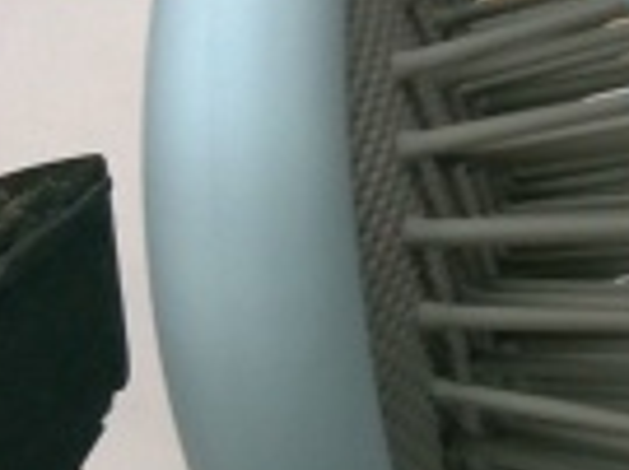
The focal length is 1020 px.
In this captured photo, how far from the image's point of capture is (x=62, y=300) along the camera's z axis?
8.2cm

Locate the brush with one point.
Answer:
[309,267]

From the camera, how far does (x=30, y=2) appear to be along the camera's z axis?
0.400 metres

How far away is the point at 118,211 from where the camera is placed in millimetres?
342

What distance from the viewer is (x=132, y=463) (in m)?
0.297
